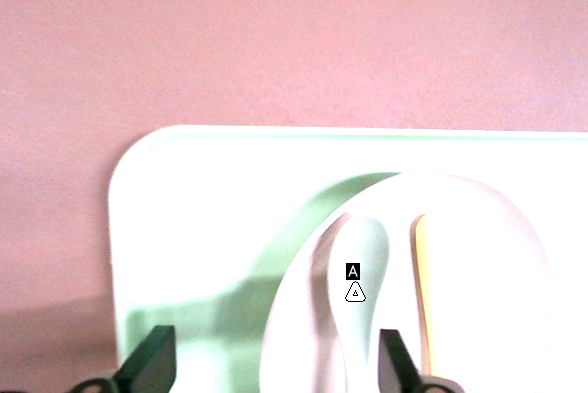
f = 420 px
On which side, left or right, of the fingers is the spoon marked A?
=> right
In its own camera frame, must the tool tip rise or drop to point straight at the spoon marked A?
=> up
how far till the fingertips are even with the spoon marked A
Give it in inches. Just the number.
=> 2.0
